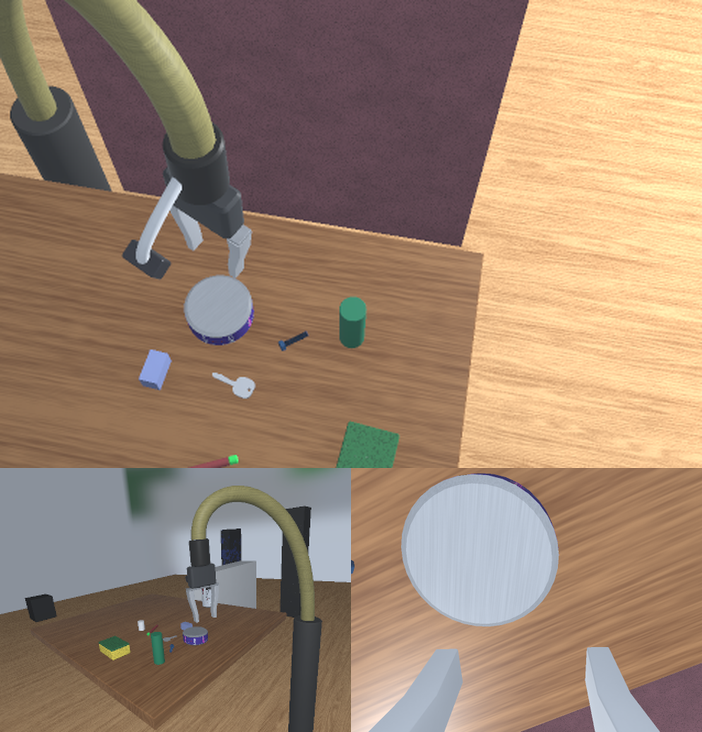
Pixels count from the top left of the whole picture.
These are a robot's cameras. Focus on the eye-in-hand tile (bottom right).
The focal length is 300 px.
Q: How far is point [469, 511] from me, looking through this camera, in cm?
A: about 15.5 centimetres
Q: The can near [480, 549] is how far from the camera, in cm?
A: about 16.3 centimetres
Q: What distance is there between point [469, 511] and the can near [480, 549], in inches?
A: about 0.8 inches
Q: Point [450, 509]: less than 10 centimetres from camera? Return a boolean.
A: false
